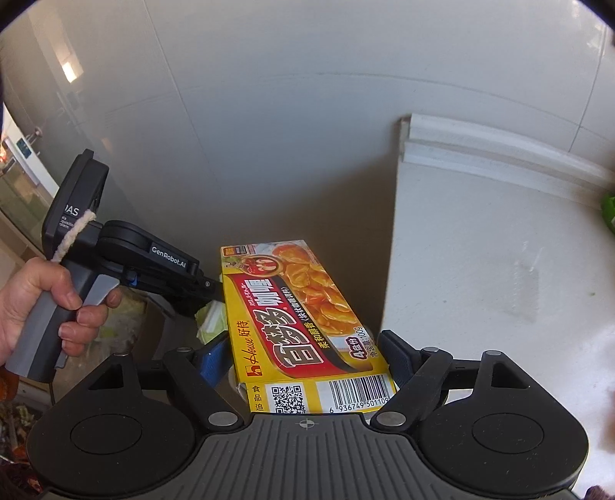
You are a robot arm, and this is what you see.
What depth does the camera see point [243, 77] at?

32.5 centimetres from the camera.

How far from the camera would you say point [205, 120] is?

I'd estimate 40.1 centimetres.

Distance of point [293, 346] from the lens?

I'd say 11.9 centimetres.

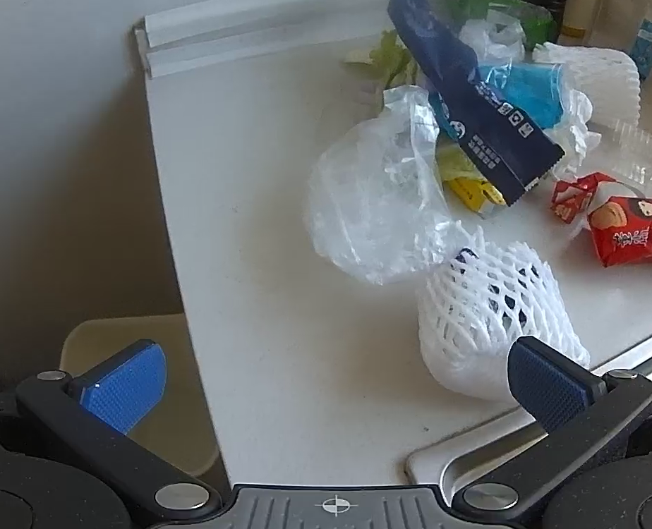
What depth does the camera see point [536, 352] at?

11.5 centimetres from the camera.

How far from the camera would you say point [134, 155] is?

I'd estimate 61.4 centimetres.

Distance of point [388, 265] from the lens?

I'd say 33.4 centimetres.

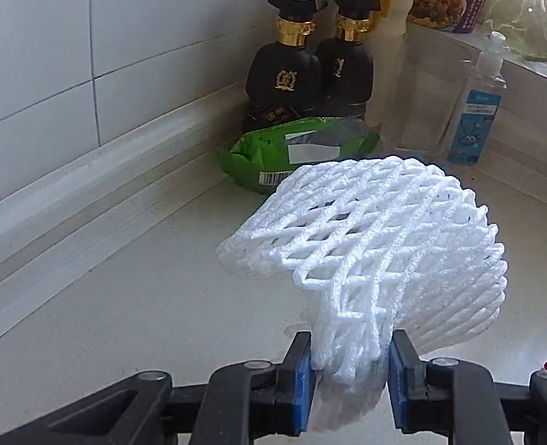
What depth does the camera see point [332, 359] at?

12.3 centimetres from the camera.

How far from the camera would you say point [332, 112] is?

I'd estimate 38.7 centimetres.

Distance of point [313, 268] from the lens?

I'd say 13.4 centimetres.

